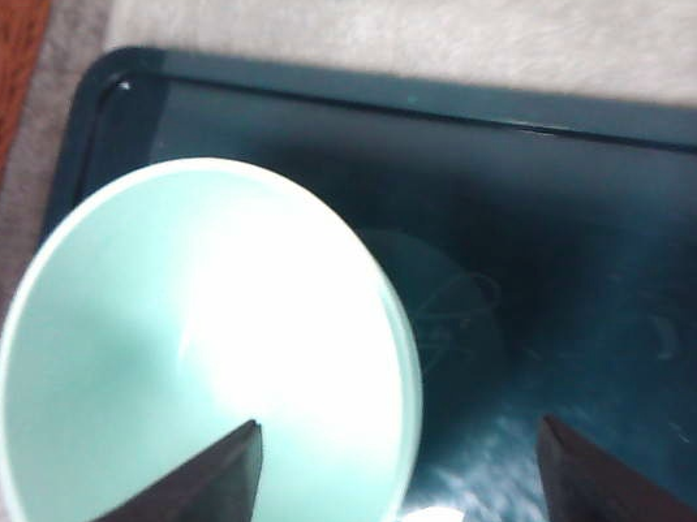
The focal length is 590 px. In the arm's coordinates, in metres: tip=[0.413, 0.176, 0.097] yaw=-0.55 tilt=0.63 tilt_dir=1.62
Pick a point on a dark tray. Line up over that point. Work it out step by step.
Dark tray: pixel (590, 258)
Going straight down, the gripper lands at: (410, 435)
Gap right in the picture ≈ 0.035 m
Gap up in the picture ≈ 0.048 m
Picture right, in the arm's axes = (cos(yaw), sin(yaw)) = (cos(-0.55), sin(-0.55)) = (0.853, -0.523)
Picture up, in the arm's axes = (-sin(yaw), cos(yaw)) = (0.523, 0.853)
Move = gap right · picture right + gap up · picture up = 0.035 · (0.853, -0.523) + 0.048 · (0.523, 0.853) = (0.055, 0.023) m
Goal = tip + move = (0.413, 0.176) + (0.055, 0.023) = (0.468, 0.199) m
Distance to move = √(0.055² + 0.023²) = 0.060 m
Lined up to begin with (within 0.02 m)? 0.060 ≥ 0.02, so no
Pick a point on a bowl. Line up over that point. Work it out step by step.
Bowl: pixel (202, 298)
Going straight down, the gripper lands at: (410, 435)
Gap right in the picture ≈ -0.085 m
Gap up in the picture ≈ 0.038 m
Picture right, in the arm's axes = (cos(yaw), sin(yaw)) = (cos(-0.55), sin(-0.55)) = (0.853, -0.523)
Picture up, in the arm's axes = (-sin(yaw), cos(yaw)) = (0.523, 0.853)
Move = gap right · picture right + gap up · picture up = -0.085 · (0.853, -0.523) + 0.038 · (0.523, 0.853) = (-0.053, 0.077) m
Goal = tip + move = (0.413, 0.176) + (-0.053, 0.077) = (0.360, 0.253) m
Distance to move = √((-0.053)² + 0.077²) = 0.093 m
Lined up to begin with (within 0.02 m)? 0.093 ≥ 0.02, so no
